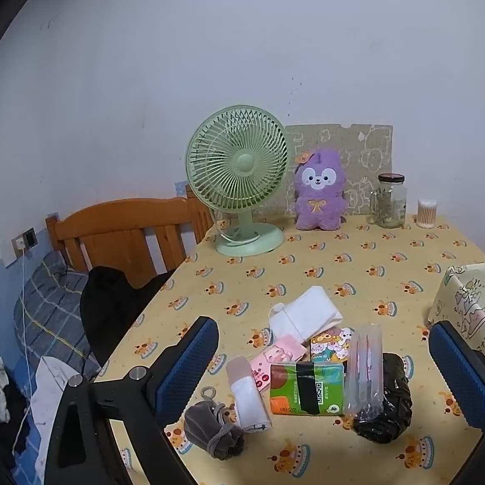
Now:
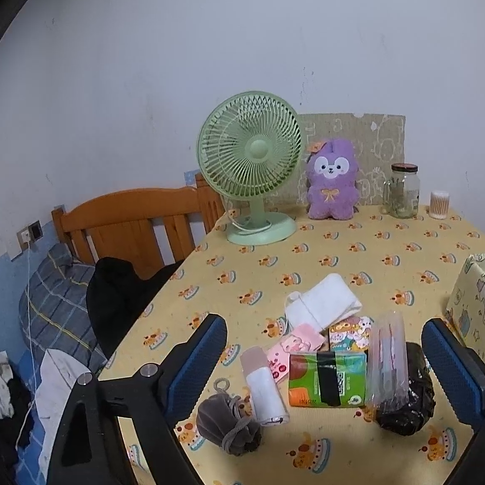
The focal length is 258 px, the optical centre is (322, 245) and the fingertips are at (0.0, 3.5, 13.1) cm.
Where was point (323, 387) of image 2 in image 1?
[302, 396]
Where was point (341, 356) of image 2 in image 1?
[319, 366]
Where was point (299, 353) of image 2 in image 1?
[280, 363]
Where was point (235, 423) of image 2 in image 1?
[219, 429]
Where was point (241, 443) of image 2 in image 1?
[225, 448]
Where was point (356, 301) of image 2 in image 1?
[337, 313]
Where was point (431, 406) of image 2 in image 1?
[408, 416]
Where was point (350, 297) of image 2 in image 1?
[332, 309]
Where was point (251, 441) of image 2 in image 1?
[233, 446]
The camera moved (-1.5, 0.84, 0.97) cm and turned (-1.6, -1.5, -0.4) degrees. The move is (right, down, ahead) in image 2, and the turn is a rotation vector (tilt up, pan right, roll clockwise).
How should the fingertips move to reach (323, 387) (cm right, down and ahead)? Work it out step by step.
Match in image 1: (302, 396)
Lens distortion: too large to triangulate
Estimated depth ≈ 21.2 cm
Right of the camera ≈ 0.1 cm
Down from the camera ≈ 13.0 cm
From the fingertips = (right, down, depth) - fingertips = (0.1, 13.0, 21.2) - (0.0, 3.5, 13.1) = (0.1, 9.5, 8.1) cm
Between the fingers? no
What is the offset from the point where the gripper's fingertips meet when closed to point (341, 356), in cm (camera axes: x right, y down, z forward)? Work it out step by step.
Match in image 1: (319, 366)
Lens distortion: too large to triangulate
Estimated depth ≈ 22.3 cm
Right of the camera ≈ 1.7 cm
Down from the camera ≈ 10.2 cm
From the fingertips = (right, down, depth) - fingertips = (1.7, 10.2, 22.3) - (0.0, 3.5, 13.1) = (1.7, 6.7, 9.2) cm
Between the fingers? no
